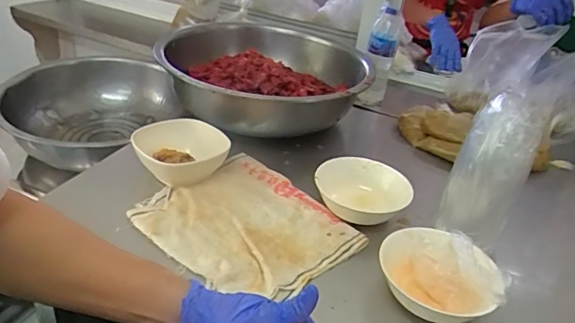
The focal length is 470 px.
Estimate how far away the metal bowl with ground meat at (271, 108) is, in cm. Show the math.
Edge pixels: (153, 46), (372, 83)
Physical span ≈ 43.9 cm
Apparent span = sqrt((372 - 153)^2 + (83 - 46)^2) = 222 px
Distance = focal length * physical span / apparent span = 470 * 43.9 / 222 = 92.9 cm
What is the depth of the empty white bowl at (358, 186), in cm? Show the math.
Edge pixels: (314, 175), (413, 199)
Physical span ≈ 15.0 cm
Apparent span = sqrt((413 - 314)^2 + (199 - 175)^2) = 102 px
Distance = focal length * physical span / apparent span = 470 * 15.0 / 102 = 69.1 cm
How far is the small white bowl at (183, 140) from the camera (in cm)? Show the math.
Edge pixels: (130, 142), (231, 142)
Physical span ≈ 15.3 cm
Apparent span = 231 - 130 = 101 px
Distance = focal length * physical span / apparent span = 470 * 15.3 / 101 = 71.2 cm
